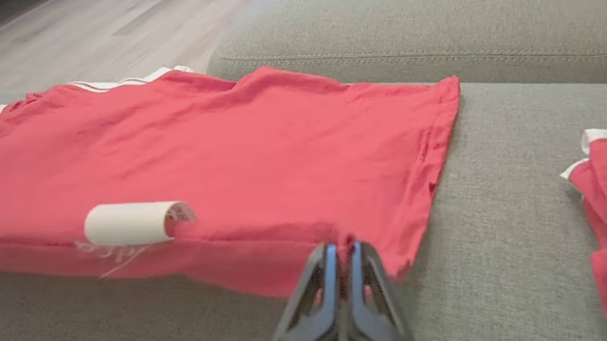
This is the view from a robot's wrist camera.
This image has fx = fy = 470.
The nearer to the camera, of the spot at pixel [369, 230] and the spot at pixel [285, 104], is the spot at pixel [369, 230].
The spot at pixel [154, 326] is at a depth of 22.1 cm.
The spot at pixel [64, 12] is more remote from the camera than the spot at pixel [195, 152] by 190.6 cm.
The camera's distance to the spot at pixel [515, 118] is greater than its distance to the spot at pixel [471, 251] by 9.5 cm.
